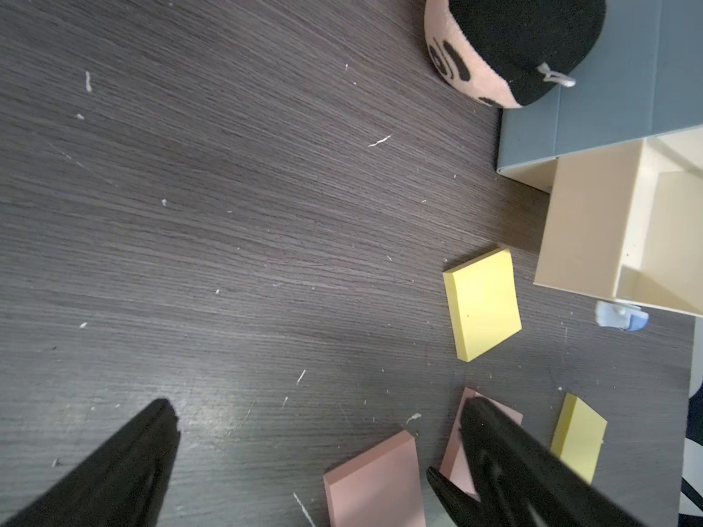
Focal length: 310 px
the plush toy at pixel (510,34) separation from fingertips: 8.9 inches
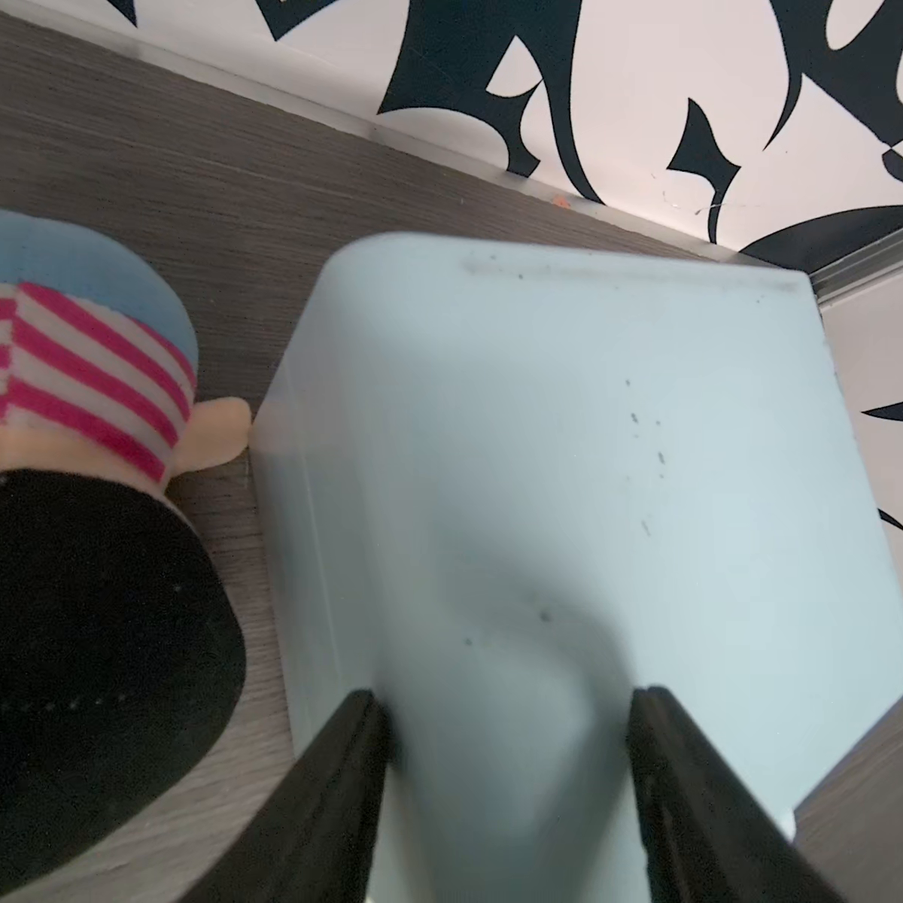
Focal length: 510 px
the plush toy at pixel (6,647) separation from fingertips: 3.9 inches
